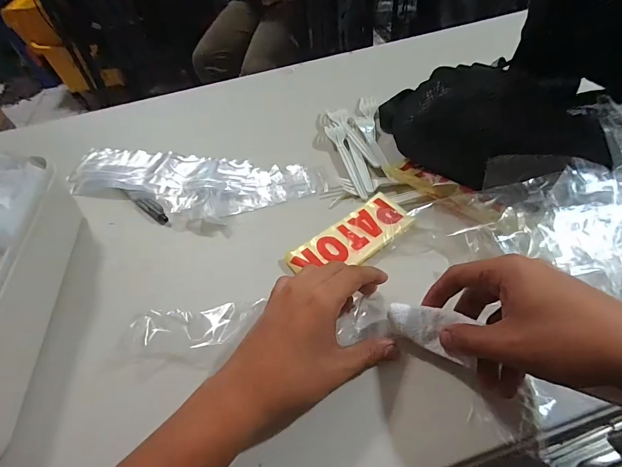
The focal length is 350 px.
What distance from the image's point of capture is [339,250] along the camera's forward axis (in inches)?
13.10

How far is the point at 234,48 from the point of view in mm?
1190

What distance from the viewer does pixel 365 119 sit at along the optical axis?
47.1 centimetres

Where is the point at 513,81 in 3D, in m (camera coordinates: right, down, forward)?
(0.212, -0.159, 0.364)

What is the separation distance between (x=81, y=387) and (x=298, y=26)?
1.07m

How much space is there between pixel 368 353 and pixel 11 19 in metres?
2.33

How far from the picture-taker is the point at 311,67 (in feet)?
2.02

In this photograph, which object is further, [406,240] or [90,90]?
[90,90]

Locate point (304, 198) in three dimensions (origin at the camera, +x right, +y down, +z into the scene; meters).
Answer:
(-0.007, -0.040, 0.403)

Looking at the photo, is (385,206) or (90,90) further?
(90,90)

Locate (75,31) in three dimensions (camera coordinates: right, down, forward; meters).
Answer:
(-0.981, -0.840, 1.445)

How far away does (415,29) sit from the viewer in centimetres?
115.4

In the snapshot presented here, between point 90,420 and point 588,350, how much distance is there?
0.33 m

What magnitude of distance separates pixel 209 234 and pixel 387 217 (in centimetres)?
19.1

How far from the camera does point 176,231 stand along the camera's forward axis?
387 millimetres

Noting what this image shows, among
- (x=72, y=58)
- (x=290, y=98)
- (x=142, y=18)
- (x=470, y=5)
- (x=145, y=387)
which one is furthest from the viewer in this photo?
(x=72, y=58)

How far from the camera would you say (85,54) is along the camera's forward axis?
1.49m

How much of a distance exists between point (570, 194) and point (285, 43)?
3.298 ft

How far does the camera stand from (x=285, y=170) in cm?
43.2

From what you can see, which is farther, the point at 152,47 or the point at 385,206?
the point at 152,47

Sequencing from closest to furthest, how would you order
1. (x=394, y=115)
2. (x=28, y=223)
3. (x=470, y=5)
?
(x=28, y=223), (x=394, y=115), (x=470, y=5)

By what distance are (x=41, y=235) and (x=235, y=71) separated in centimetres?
106.1

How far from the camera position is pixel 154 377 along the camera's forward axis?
280mm
